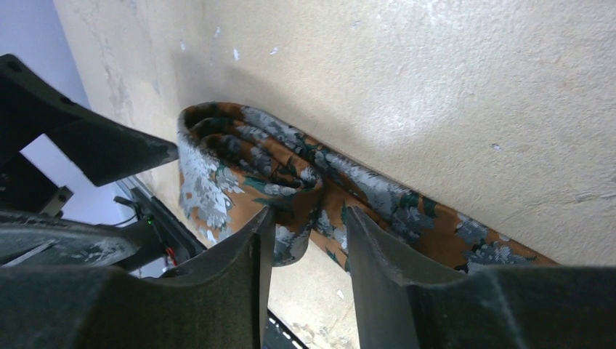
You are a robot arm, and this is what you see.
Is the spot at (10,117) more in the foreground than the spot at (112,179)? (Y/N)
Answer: Y
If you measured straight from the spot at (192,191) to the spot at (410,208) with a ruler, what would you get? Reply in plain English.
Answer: The distance is about 11.6 centimetres.
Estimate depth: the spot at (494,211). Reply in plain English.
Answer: It's roughly 11.4 centimetres from the lens.
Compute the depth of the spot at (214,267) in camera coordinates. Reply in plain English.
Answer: Maybe 7.7 centimetres.
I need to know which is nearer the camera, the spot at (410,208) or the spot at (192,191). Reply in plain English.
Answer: That's the spot at (410,208).
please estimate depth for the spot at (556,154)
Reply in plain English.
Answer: The spot at (556,154) sits about 9.4 centimetres away.
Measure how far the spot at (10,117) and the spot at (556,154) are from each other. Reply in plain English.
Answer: approx 28.7 centimetres
